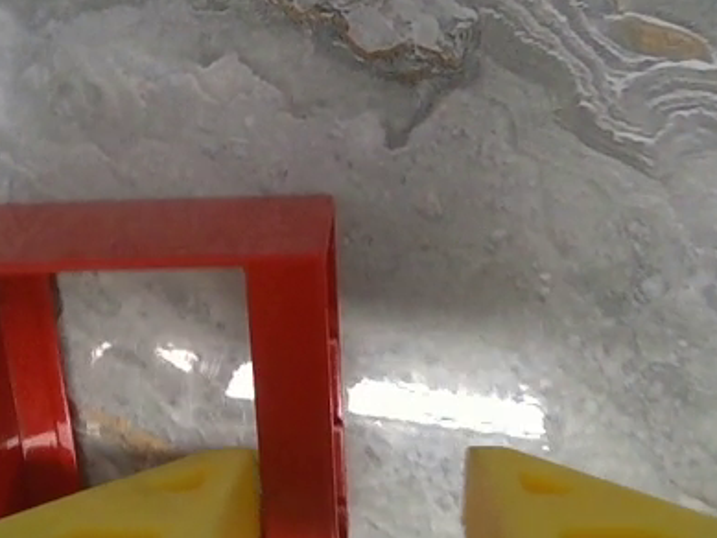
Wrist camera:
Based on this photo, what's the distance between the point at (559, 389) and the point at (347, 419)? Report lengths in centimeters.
3.7

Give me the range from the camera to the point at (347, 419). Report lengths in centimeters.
12.7

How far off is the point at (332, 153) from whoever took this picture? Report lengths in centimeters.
11.2

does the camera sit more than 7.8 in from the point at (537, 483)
no

